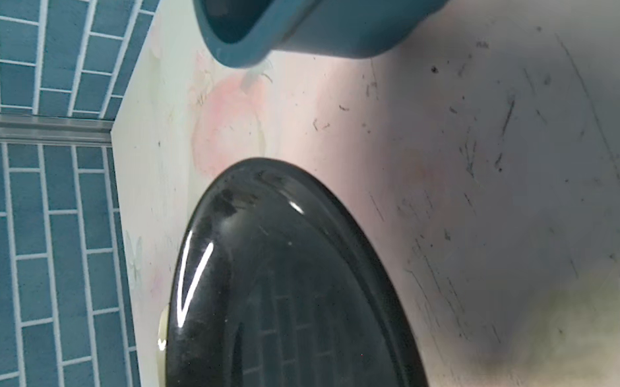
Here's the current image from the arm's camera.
Prompt: What is the depth value of the spot at pixel (68, 227)?
(A) 93 inches
(B) 33 inches
(C) 19 inches
(D) 55 inches
Response: B

Prompt: Does the spot at pixel (255, 192) appear deeper in the image than the spot at pixel (85, 43)?
(A) Yes
(B) No
Response: B

Prompt: Depth to the spot at pixel (521, 246), please.
(A) 2 inches
(B) 6 inches
(C) 3 inches
(D) 1 inch
Response: B

Prompt: From this vantage point, how far off is the spot at pixel (576, 277)?
(A) 10 inches
(B) 5 inches
(C) 22 inches
Response: B

Prompt: I'd like the distance from the camera to the spot at pixel (471, 233).
(A) 14 inches
(B) 7 inches
(C) 3 inches
Response: B

Prompt: Checking: how far is the spot at pixel (389, 4) from my camera right now?
(A) 6 inches
(B) 12 inches
Response: A

Prompt: How far does the spot at pixel (85, 43) sit from the spot at pixel (471, 233)?
(A) 25 inches
(B) 15 inches
(C) 10 inches
Response: A

